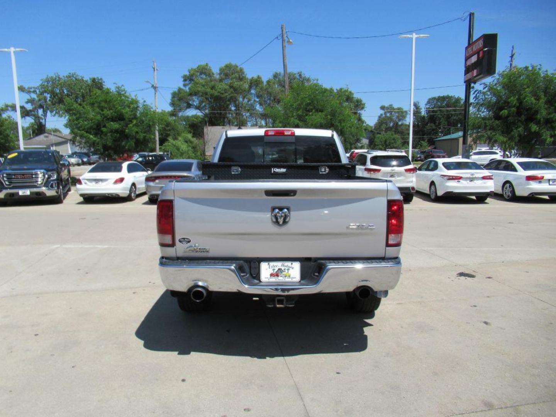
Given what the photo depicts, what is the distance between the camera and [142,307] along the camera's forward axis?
496cm

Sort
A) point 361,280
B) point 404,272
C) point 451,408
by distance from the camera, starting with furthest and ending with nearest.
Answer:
point 404,272, point 361,280, point 451,408

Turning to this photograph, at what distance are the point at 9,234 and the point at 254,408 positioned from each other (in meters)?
8.39

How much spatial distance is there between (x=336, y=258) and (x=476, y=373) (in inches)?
57.1

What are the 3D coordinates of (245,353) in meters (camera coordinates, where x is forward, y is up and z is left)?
(3.85, -1.30, 0.29)

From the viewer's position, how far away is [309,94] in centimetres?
2242

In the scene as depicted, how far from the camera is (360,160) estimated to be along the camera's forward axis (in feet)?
50.6

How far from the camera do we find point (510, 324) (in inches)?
175

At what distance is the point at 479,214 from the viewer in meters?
12.0

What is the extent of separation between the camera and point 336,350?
391 centimetres

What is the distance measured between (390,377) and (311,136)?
11.6ft

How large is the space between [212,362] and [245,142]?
320 centimetres

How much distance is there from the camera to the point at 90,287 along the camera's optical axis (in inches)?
223

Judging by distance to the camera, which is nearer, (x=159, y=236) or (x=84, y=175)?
(x=159, y=236)

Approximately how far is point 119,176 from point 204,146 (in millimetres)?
23540

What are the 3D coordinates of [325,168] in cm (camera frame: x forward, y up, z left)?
(493, 46, -54)

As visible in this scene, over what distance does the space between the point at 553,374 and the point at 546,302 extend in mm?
1851

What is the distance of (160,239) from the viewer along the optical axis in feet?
12.0

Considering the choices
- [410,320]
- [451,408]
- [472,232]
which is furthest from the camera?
[472,232]

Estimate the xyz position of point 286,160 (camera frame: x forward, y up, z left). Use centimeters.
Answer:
(610, 69, -12)

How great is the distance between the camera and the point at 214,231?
3.59 meters

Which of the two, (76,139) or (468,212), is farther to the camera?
(76,139)

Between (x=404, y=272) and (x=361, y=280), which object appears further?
(x=404, y=272)
